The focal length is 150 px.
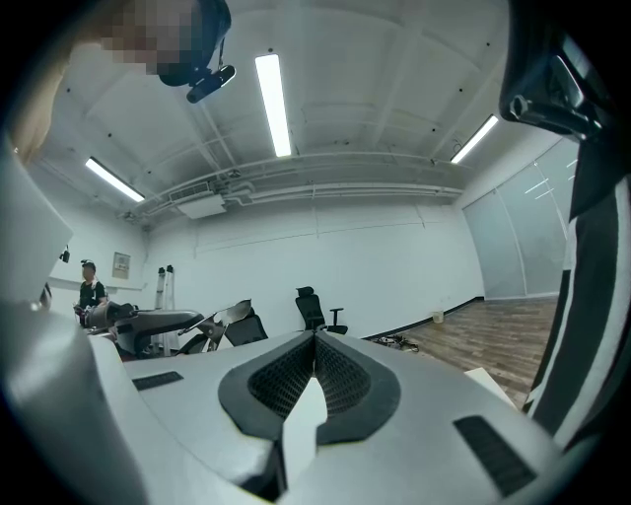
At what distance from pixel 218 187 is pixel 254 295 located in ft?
6.730

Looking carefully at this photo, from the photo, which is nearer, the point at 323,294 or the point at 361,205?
the point at 323,294

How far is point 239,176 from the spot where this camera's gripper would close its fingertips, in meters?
2.403

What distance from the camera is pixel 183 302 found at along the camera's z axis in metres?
2.329

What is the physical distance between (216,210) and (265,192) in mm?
1109

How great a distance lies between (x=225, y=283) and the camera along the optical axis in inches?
96.93

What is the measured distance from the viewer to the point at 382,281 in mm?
2582

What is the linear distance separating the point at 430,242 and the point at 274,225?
330.2 cm

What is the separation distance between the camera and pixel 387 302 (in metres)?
2.507

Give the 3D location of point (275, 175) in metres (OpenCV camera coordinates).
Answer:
(-0.718, -1.458, 2.387)

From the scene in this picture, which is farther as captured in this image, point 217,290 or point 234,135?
point 217,290

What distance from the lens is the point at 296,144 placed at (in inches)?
93.49

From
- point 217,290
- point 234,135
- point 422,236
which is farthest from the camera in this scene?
point 422,236

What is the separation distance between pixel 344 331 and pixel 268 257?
1758 mm

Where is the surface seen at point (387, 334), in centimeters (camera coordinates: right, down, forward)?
(129.8, 140.1, 237.0)

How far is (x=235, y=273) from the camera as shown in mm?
2511

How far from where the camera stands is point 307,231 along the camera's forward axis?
2.752 m

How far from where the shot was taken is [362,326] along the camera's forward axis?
7.920 feet

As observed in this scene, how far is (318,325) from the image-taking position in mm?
2228

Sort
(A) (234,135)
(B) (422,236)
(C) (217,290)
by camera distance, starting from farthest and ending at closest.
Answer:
(B) (422,236), (C) (217,290), (A) (234,135)

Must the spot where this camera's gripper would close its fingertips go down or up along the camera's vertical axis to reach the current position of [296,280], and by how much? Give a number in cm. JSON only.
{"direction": "down", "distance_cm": 34.8}

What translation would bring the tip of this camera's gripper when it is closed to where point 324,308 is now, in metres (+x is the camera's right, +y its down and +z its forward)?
(0.154, 0.814, 2.359)

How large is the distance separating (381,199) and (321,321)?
274.1cm

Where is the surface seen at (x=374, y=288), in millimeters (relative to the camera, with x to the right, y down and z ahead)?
(1043, 559, 2554)

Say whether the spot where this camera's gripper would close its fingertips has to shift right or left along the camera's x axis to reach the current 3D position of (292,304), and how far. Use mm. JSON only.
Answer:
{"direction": "left", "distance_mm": 399}

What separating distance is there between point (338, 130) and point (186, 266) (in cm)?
393.7
